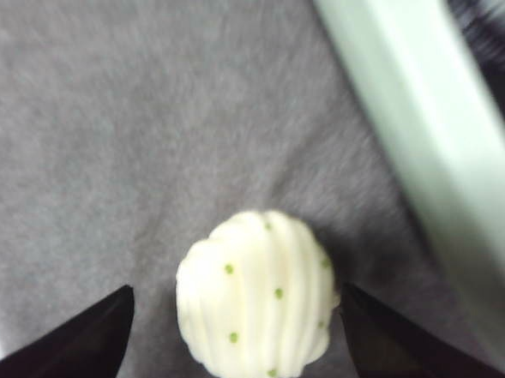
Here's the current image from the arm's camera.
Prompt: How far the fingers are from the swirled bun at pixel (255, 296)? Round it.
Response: ~0.01 m.

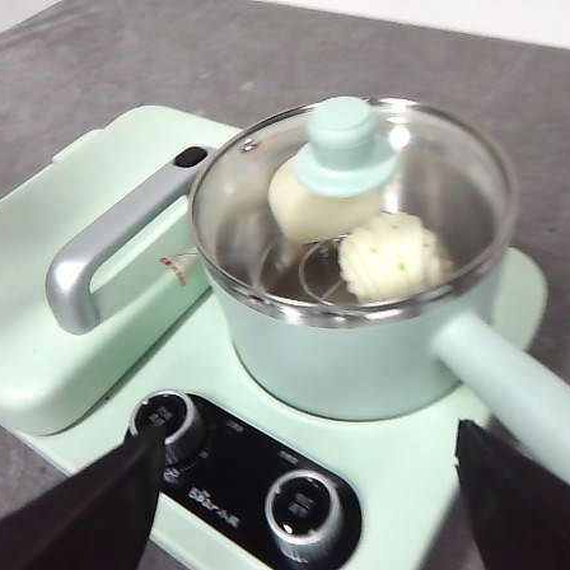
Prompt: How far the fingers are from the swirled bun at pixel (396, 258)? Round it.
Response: ~0.17 m.

